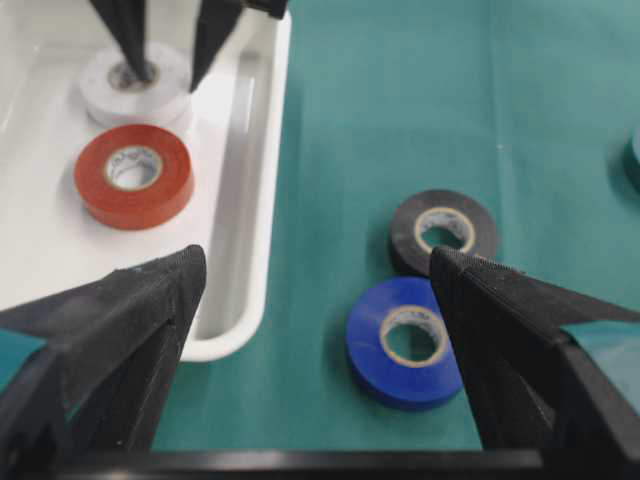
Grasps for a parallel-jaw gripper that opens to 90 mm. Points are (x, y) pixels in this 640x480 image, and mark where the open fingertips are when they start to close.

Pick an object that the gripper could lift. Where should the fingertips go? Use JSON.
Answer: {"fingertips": [[70, 202], [202, 163]]}

